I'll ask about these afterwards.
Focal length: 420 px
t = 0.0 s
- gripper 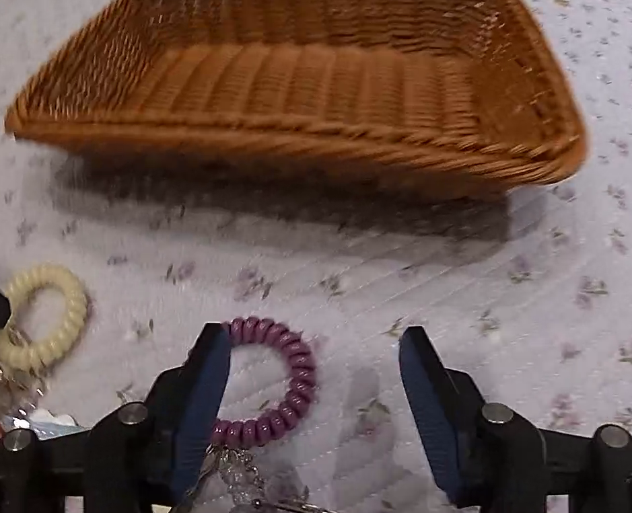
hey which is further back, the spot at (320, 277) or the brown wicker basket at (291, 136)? the spot at (320, 277)
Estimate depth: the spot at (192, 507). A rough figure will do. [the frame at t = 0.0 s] 12 cm
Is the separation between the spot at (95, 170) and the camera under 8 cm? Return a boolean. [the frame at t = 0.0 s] false
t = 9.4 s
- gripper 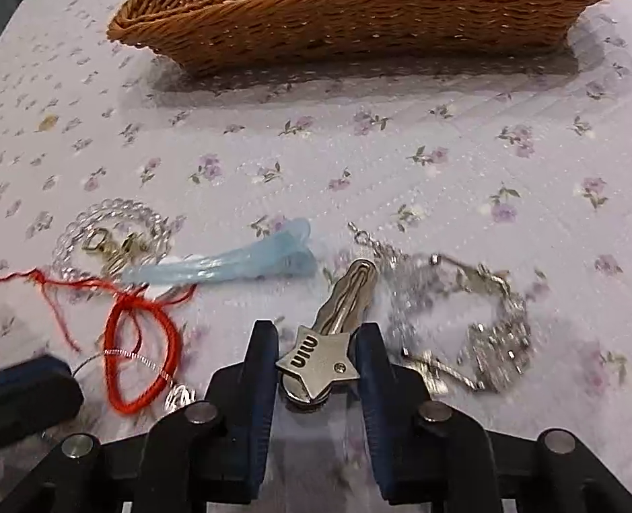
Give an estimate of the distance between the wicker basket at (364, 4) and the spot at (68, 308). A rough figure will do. 19 cm
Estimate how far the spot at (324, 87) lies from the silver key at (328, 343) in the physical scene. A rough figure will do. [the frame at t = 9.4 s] 14 cm
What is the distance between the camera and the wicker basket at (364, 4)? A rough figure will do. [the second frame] 16 cm
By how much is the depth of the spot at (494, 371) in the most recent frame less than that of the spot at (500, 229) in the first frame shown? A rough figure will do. 7 cm
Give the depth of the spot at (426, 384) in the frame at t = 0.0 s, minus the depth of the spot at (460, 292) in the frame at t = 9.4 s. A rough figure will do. -3 cm
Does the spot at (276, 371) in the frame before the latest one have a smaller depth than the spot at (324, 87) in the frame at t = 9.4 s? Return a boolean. true
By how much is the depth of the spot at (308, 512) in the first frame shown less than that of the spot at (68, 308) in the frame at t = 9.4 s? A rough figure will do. 4 cm
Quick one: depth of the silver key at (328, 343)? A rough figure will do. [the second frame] 12 cm
